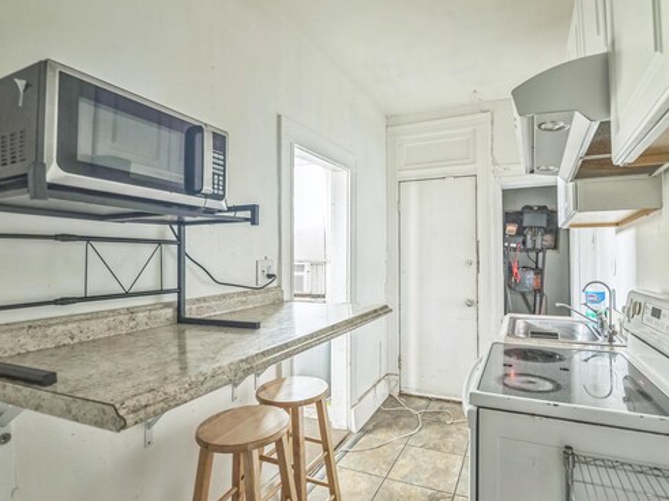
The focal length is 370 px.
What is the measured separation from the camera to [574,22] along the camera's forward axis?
1.68m

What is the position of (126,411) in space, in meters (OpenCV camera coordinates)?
(-0.32, 0.25, 0.62)

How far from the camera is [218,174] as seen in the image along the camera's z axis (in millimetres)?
1170

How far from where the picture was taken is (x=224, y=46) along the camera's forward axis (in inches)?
69.8

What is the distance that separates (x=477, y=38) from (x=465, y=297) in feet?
6.83

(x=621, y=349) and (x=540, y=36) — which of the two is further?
(x=540, y=36)

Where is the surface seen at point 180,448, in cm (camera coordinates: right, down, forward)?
(-57, 75, 150)

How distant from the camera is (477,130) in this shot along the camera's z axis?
10.7 feet

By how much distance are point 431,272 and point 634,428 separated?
2535mm

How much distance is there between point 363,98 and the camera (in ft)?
10.3

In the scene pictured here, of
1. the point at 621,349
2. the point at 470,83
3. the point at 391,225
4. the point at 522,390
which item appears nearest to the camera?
the point at 522,390

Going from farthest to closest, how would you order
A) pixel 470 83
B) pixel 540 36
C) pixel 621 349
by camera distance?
pixel 470 83 → pixel 540 36 → pixel 621 349

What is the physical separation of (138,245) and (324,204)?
1802mm

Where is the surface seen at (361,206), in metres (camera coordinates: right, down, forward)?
(0.24, -0.37, 3.10)

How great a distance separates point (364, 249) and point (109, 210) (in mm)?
2212

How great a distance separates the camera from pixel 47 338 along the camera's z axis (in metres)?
1.09

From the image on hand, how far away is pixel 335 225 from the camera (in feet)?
9.65

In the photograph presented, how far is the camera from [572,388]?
1.23 meters

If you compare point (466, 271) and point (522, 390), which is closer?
point (522, 390)

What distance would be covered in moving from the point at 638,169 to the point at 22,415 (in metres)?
2.20

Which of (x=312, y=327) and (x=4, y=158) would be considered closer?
(x=4, y=158)

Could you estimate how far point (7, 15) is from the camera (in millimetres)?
1083

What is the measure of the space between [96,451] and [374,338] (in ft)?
7.63
